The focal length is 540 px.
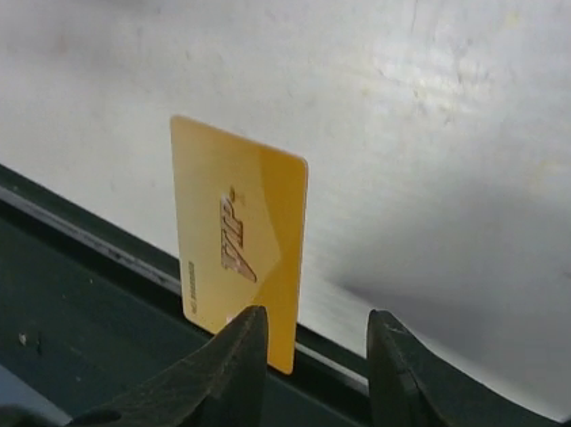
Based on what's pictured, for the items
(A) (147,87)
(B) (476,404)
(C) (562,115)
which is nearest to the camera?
(B) (476,404)

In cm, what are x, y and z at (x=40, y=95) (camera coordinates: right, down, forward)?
(-9.5, -4.6, 21.8)

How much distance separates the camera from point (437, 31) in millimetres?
115

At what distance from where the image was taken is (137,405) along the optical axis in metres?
0.08

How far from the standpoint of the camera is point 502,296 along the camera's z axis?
129mm

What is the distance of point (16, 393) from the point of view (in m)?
0.39

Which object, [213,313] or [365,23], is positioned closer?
[365,23]

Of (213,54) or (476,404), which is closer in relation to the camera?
(476,404)

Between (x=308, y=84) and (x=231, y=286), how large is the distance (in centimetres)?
8.4

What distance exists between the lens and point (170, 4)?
15.9 centimetres

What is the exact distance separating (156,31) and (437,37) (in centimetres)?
8.9

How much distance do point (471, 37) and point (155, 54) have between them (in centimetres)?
9.9

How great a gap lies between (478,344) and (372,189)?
0.167 ft

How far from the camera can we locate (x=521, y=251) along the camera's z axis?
122 millimetres

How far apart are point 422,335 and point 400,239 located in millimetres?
30

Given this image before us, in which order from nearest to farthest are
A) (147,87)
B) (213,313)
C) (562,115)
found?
(562,115), (147,87), (213,313)

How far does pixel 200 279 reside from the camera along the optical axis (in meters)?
0.20

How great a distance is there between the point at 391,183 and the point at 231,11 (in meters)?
0.06

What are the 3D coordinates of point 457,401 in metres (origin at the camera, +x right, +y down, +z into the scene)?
(0.026, 0.028, 0.077)

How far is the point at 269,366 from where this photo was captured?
7.93 inches

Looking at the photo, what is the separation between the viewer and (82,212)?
0.24m

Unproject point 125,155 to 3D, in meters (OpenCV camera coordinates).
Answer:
(-0.058, -0.021, 0.201)
